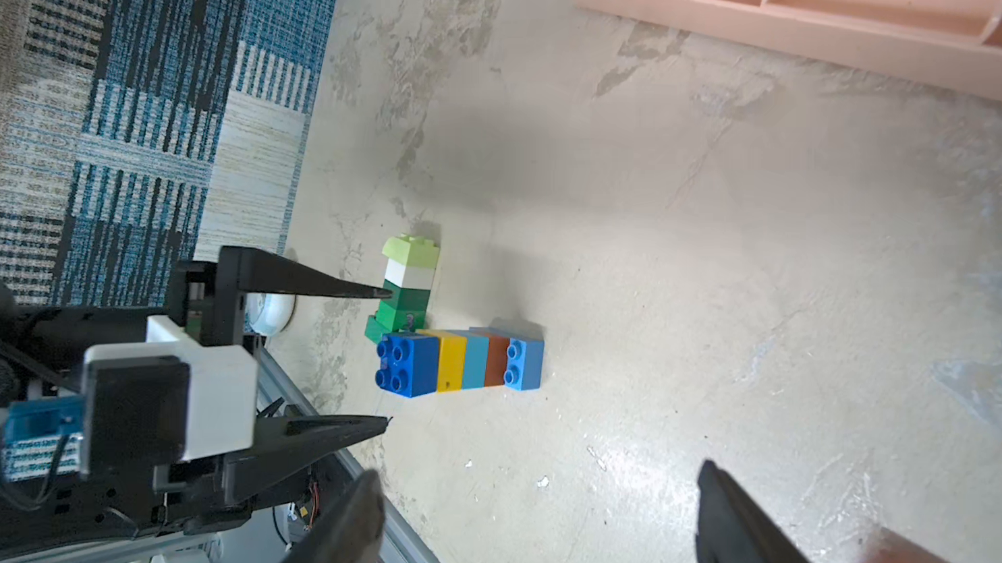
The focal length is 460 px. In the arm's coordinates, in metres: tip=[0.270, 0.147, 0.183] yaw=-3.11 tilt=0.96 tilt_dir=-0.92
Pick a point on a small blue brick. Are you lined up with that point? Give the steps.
Small blue brick: pixel (409, 353)
Where the gripper would land, going straight down: (767, 437)
Gap right in the picture ≈ -0.169 m
Gap up in the picture ≈ 0.037 m
Picture right, in the arm's axes = (cos(yaw), sin(yaw)) = (cos(-3.11), sin(-3.11)) = (-1.000, -0.032)
Picture up, in the arm's axes = (-sin(yaw), cos(yaw)) = (0.032, -1.000)
Move = gap right × picture right + gap up × picture up = -0.169 × (-1.000, -0.032) + 0.037 × (0.032, -1.000) = (0.170, -0.032) m
Target = tip + move = (0.270, 0.147) + (0.170, -0.032) = (0.440, 0.115) m
Length of the move = √(0.170² + (-0.032)²) = 0.173 m
Lined up (within 0.02 m)? 0.173 ≥ 0.02, so no
